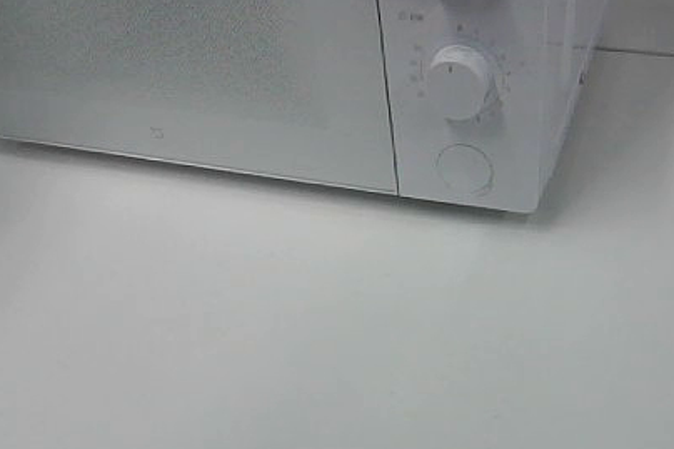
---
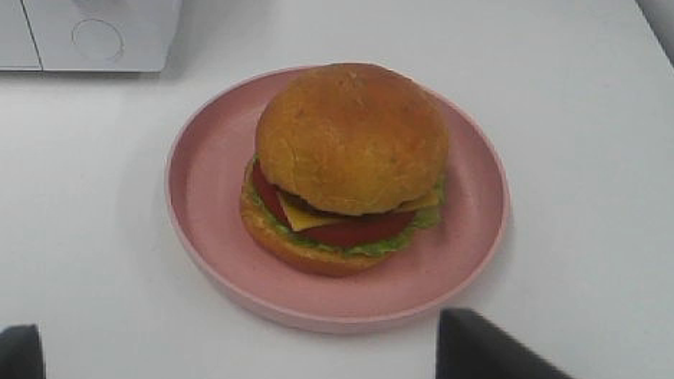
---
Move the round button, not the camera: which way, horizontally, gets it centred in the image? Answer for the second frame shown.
right
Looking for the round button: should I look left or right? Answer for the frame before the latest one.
right
